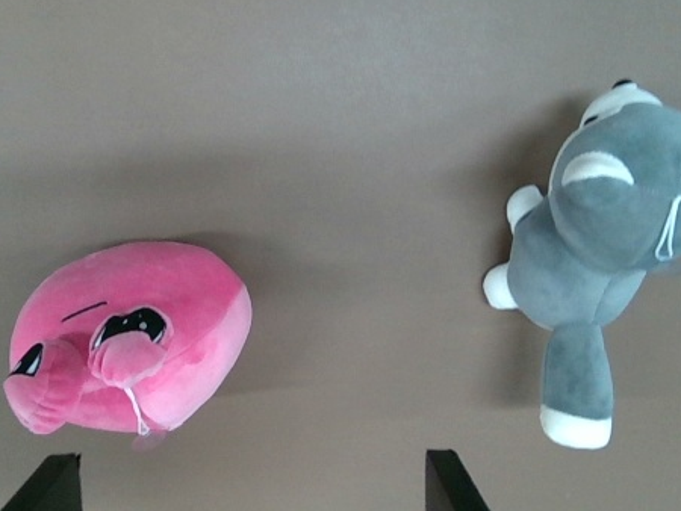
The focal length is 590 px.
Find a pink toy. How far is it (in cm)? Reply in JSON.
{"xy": [132, 333], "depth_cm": 34.9}
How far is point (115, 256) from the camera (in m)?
0.439
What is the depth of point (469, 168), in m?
0.507
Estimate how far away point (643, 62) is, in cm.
48.6
